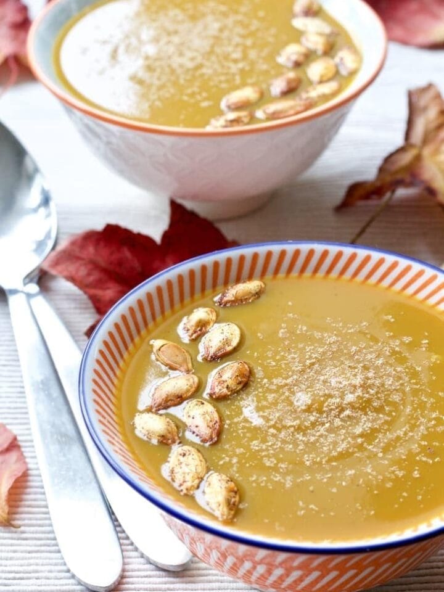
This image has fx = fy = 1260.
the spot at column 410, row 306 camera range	17.2 in
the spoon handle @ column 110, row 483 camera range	17.0 in
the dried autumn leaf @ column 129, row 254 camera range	20.1 in
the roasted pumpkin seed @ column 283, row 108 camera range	20.2 in
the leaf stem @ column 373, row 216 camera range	21.7 in
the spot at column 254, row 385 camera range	16.2 in
